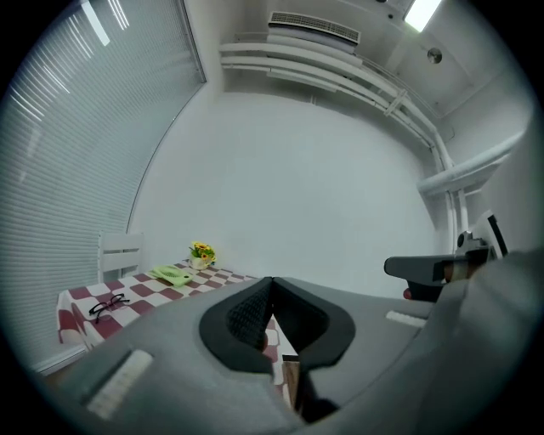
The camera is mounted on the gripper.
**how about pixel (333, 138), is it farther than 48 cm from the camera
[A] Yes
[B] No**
A

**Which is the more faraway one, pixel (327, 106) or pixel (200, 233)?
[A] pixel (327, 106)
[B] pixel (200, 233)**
A

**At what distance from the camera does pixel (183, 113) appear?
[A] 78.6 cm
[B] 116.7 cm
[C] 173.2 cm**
A

